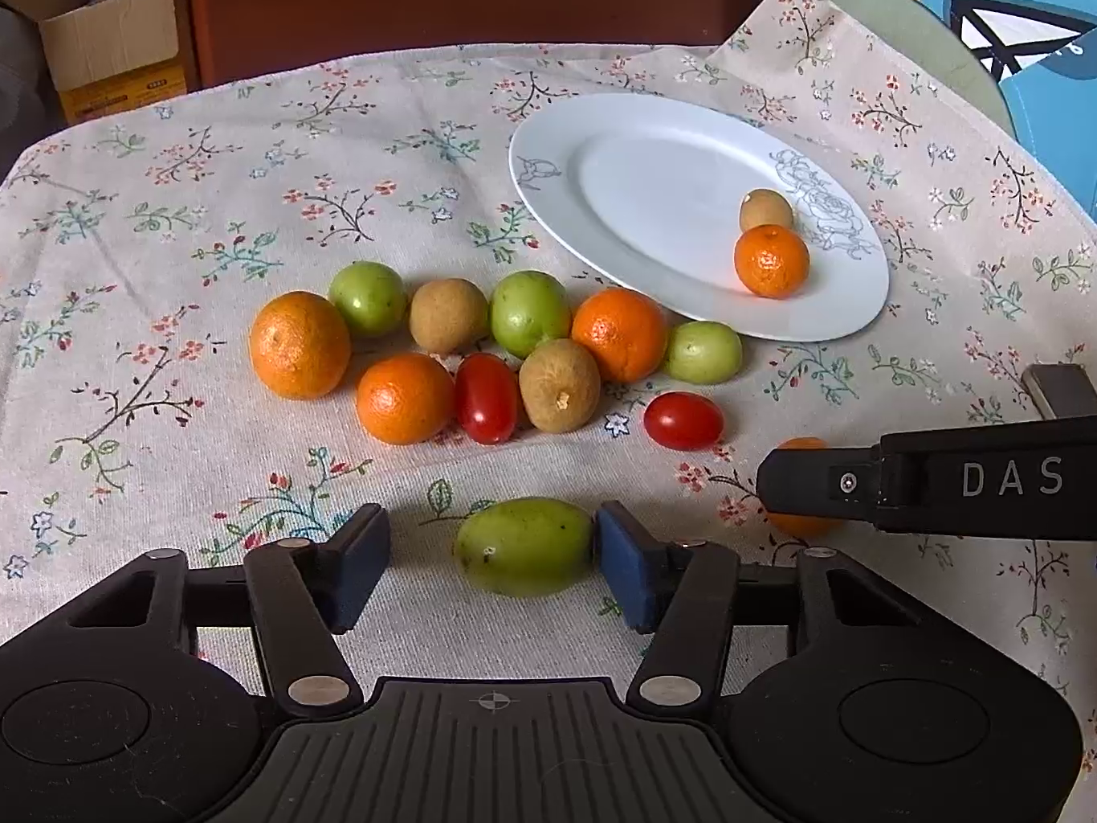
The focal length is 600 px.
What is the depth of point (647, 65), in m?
0.406
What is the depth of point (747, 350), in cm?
22.3
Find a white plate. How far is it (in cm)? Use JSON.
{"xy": [656, 170], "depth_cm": 30.5}
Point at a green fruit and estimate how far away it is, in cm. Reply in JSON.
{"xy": [525, 546], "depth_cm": 14.5}
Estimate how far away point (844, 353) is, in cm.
23.4
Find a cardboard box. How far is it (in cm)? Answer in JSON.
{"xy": [114, 42], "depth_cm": 36.7}
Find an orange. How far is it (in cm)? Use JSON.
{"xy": [770, 260], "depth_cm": 22.9}
